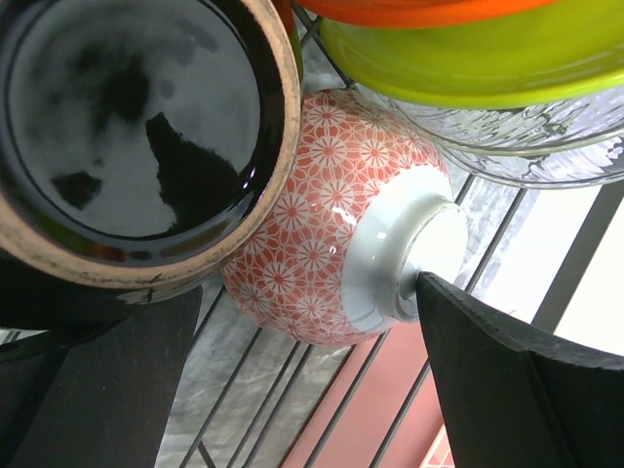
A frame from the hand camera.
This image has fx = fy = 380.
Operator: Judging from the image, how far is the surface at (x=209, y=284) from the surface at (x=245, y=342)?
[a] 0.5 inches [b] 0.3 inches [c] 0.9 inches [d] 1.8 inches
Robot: [d] 1.8 inches
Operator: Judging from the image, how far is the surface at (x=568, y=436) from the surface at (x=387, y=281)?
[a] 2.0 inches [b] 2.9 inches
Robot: [b] 2.9 inches
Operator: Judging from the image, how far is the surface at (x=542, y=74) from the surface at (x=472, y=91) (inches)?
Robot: 0.6 inches.
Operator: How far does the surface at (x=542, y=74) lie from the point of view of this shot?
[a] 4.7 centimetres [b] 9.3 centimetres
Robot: [b] 9.3 centimetres
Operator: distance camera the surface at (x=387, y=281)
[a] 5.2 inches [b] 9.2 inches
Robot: [a] 5.2 inches
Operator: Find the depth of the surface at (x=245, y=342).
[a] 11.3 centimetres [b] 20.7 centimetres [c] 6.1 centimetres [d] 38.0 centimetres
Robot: [b] 20.7 centimetres
